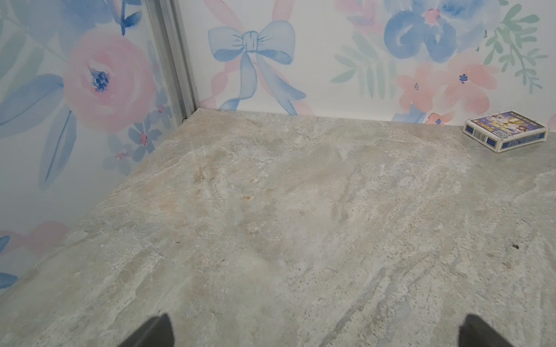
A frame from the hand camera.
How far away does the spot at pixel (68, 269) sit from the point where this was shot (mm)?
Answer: 275 millimeters.
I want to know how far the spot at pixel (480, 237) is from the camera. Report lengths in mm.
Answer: 255 millimeters.
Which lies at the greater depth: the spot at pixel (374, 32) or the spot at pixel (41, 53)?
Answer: The spot at pixel (374, 32).
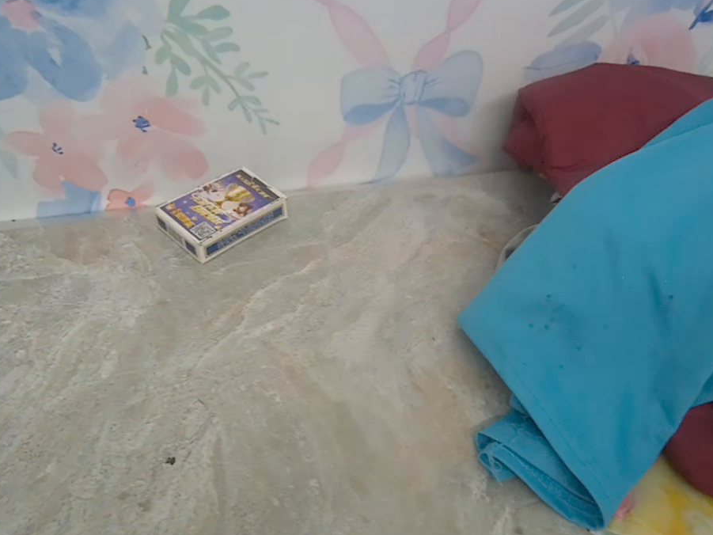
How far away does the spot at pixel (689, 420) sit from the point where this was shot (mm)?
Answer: 306 millimeters.
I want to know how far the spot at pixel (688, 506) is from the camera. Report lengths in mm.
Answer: 289 millimeters.
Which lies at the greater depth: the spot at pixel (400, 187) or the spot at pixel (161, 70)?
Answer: The spot at pixel (400, 187).
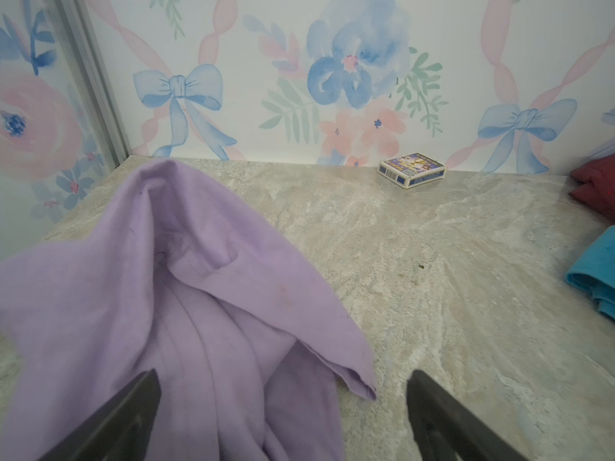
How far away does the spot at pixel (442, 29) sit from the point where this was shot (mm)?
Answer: 389 millimeters.
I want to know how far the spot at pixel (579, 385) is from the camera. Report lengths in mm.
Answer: 205 millimeters.
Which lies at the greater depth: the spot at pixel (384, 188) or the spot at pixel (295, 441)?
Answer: The spot at pixel (384, 188).
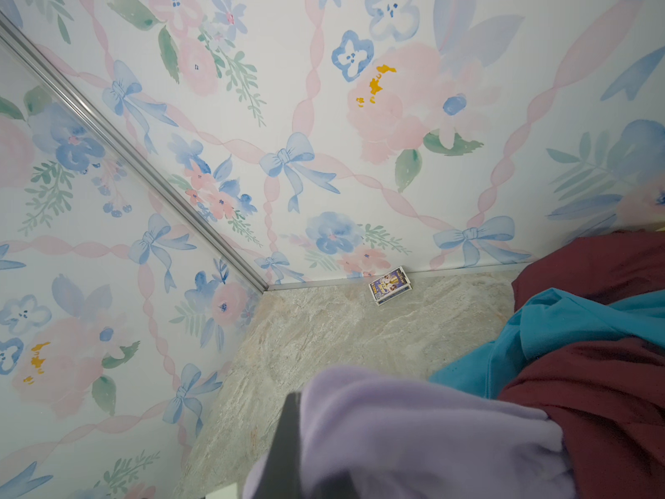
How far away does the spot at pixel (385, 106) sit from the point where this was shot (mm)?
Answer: 464 millimeters.
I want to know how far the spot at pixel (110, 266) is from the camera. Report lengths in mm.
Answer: 631 millimeters.
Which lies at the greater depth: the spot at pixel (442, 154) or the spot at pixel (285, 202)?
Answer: The spot at pixel (285, 202).
